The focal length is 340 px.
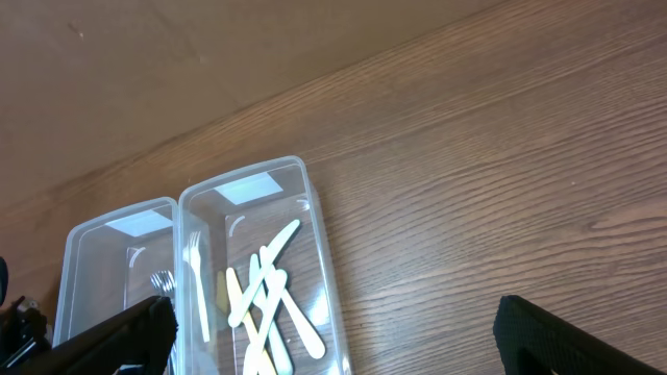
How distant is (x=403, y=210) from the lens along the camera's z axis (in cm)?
47.5

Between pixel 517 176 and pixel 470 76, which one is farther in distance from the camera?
pixel 470 76

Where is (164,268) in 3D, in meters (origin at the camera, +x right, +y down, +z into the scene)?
(-0.271, 0.134, 0.547)

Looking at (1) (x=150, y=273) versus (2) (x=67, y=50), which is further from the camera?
(1) (x=150, y=273)

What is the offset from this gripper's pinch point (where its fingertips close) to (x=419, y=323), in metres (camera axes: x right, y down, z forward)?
(0.111, 0.136, 0.323)

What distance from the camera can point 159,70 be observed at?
1.637 ft

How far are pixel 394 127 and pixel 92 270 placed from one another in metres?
0.513

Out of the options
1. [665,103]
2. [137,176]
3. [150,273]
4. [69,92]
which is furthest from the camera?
[137,176]

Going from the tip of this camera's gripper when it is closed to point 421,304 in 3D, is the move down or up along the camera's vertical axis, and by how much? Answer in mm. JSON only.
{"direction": "down", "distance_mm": 115}

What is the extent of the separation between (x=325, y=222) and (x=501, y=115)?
299mm

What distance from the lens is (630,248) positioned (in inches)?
15.17

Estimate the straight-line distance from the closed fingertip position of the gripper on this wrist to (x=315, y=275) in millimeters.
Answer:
393

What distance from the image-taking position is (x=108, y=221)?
50.1 cm

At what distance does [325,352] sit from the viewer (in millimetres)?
433

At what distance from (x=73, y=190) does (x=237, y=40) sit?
1.564 feet

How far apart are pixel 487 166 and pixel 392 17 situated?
272mm

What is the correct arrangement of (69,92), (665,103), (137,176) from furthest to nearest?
(137,176), (69,92), (665,103)

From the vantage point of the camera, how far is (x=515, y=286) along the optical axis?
40.4 centimetres

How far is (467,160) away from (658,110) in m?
0.239

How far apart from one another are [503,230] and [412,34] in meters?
0.354

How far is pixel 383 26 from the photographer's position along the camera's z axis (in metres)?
0.538

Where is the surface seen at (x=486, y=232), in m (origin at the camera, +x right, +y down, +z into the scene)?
(0.201, 0.060, 0.435)

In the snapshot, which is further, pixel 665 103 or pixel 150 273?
pixel 150 273

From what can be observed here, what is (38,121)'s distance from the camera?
1.717 ft

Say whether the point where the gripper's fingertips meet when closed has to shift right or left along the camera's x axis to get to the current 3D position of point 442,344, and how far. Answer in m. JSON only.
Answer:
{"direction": "right", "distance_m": 0.135}

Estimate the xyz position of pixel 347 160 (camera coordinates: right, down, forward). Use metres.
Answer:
(0.027, -0.039, 0.528)

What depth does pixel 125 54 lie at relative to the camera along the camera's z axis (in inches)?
18.12
